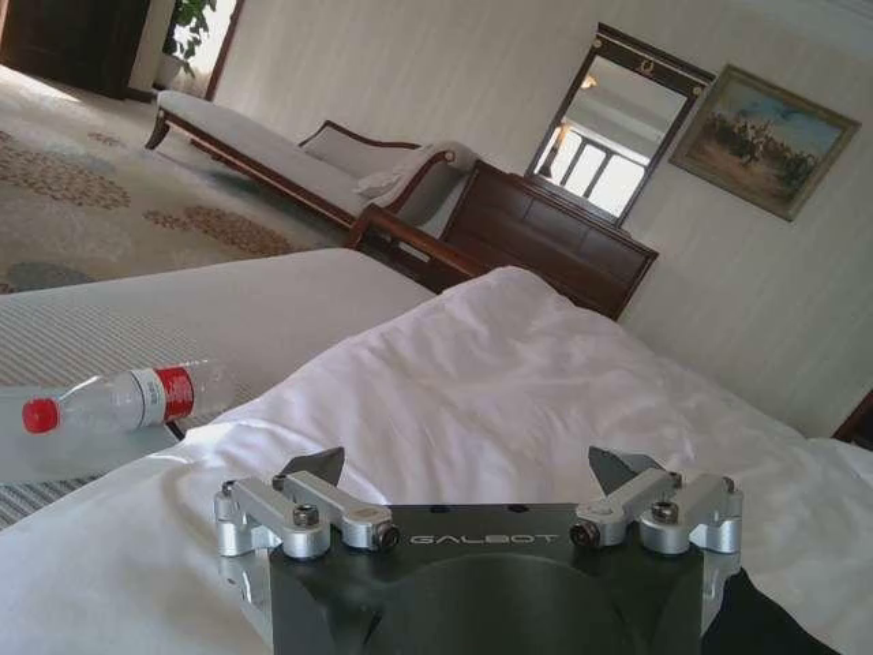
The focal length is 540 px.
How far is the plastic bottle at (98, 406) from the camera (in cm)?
54.8
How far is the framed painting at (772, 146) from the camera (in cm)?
307.0
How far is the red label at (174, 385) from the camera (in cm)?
59.3
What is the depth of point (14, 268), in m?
1.552
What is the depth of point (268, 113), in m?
3.900
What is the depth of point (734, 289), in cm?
336.0
